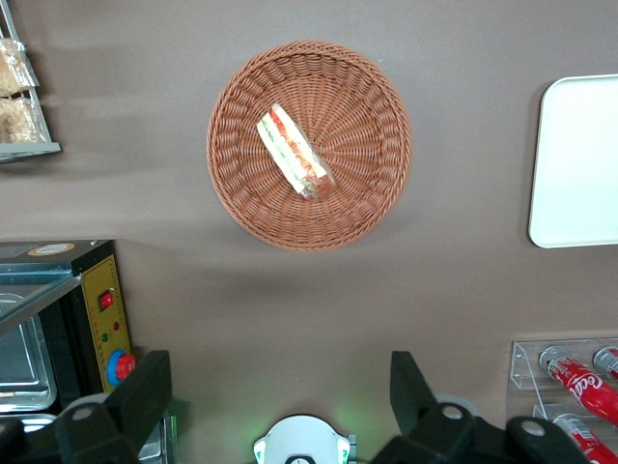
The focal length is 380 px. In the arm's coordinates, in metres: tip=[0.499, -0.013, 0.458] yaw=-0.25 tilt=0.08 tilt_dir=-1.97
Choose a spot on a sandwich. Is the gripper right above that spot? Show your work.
Sandwich: pixel (294, 152)
Going straight down, the gripper lands at: (305, 201)
Gap right in the image ≈ -0.011 m
Gap up in the image ≈ 0.079 m
Image right, in the arm's axes = (cos(yaw), sin(yaw)) = (cos(-0.25), sin(-0.25)) = (0.969, -0.247)
Image up, in the arm's axes = (-sin(yaw), cos(yaw)) = (0.247, 0.969)
Move = gap right × image right + gap up × image up = -0.011 × (0.969, -0.247) + 0.079 × (0.247, 0.969) = (0.009, 0.079) m
Target = tip + move = (0.499, -0.013) + (0.009, 0.079) = (0.508, 0.066) m
Length of the move = √(0.009² + 0.079²) = 0.080 m
Lined up (within 0.02 m)? 0.080 ≥ 0.02, so no
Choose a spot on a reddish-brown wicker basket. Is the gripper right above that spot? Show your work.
Reddish-brown wicker basket: pixel (242, 194)
Going straight down, the gripper lands at: (305, 201)
Gap right in the image ≈ -0.096 m
Gap up in the image ≈ 0.014 m
Image right, in the arm's axes = (cos(yaw), sin(yaw)) = (cos(-0.25), sin(-0.25)) = (0.969, -0.247)
Image up, in the arm's axes = (-sin(yaw), cos(yaw)) = (0.247, 0.969)
Move = gap right × image right + gap up × image up = -0.096 × (0.969, -0.247) + 0.014 × (0.247, 0.969) = (-0.090, 0.037) m
Target = tip + move = (0.499, -0.013) + (-0.090, 0.037) = (0.409, 0.024) m
Length of the move = √((-0.090)² + 0.037²) = 0.097 m
Lined up (within 0.02 m)? 0.097 ≥ 0.02, so no
